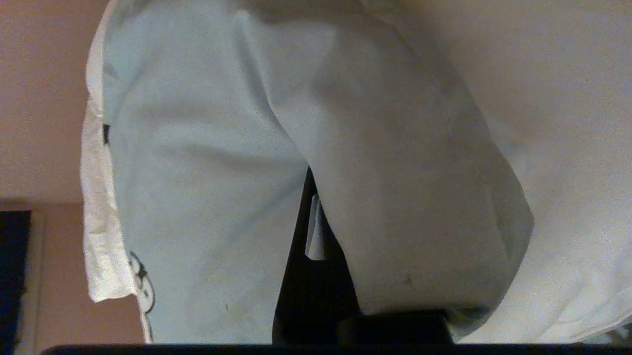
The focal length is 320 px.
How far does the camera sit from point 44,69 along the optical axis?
6.217ft

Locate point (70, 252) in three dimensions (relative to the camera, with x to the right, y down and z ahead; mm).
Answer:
(-1901, 577, 2450)

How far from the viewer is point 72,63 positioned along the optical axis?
6.384 feet

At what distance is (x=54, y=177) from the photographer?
7.968ft

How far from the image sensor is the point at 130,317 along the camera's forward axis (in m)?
2.313

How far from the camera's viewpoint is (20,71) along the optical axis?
1.846m

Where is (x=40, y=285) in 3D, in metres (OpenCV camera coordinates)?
(-1.926, 0.757, 2.211)

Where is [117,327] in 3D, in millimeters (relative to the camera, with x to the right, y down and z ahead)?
(-1411, 1067, 2249)

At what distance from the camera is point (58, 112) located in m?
2.113

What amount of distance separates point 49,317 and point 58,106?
55.79 inches

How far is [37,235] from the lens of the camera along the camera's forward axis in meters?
2.409

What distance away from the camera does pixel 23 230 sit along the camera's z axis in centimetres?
238.0

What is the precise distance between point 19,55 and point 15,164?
0.866m

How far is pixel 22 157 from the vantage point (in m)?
2.207
